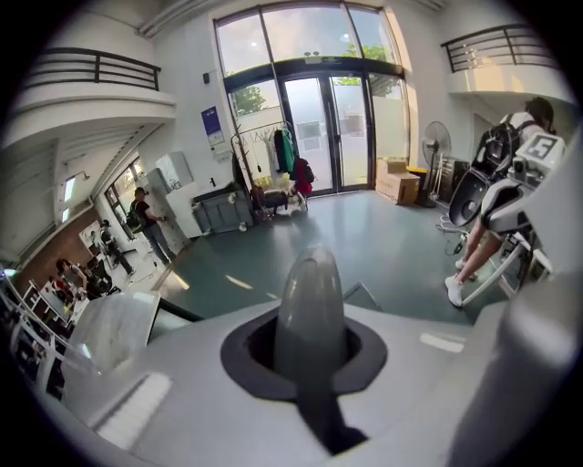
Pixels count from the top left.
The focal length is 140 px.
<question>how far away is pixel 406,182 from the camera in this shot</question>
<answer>1.85 metres</answer>
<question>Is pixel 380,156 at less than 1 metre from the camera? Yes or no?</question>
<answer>No</answer>
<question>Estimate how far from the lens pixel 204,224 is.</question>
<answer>2.35 metres</answer>
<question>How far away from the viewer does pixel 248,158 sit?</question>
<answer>2.21 metres</answer>
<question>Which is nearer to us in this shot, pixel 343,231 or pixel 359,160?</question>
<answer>Pixel 343,231</answer>
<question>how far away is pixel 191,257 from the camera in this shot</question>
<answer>1.92 metres</answer>
